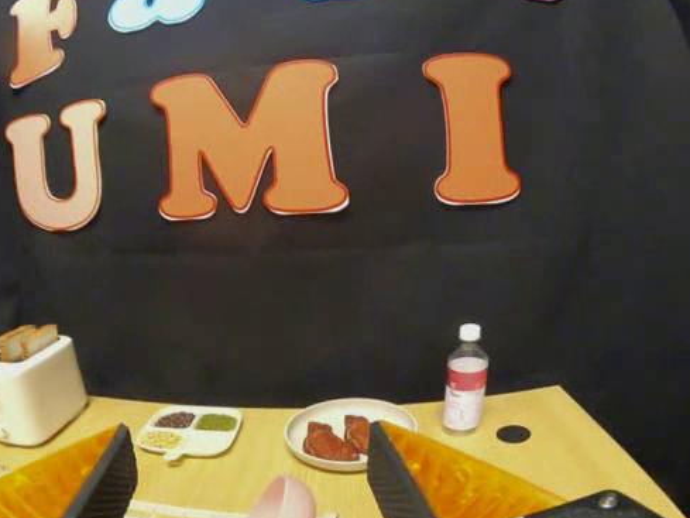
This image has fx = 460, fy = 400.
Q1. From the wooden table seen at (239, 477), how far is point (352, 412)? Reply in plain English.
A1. The Euclidean distance from the wooden table seen at (239, 477) to point (352, 412) measures 222 mm.

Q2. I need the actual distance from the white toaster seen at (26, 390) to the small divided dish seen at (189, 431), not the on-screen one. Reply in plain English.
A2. Taking depth into account, the white toaster seen at (26, 390) and the small divided dish seen at (189, 431) are 259 mm apart.

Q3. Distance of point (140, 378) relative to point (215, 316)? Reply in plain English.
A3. The direct distance between point (215, 316) and point (140, 378) works out to 242 mm.

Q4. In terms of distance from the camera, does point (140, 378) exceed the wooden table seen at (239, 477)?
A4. yes

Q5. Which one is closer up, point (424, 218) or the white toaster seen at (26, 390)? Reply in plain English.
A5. Of point (424, 218) and the white toaster seen at (26, 390), the camera is closer to the white toaster seen at (26, 390).

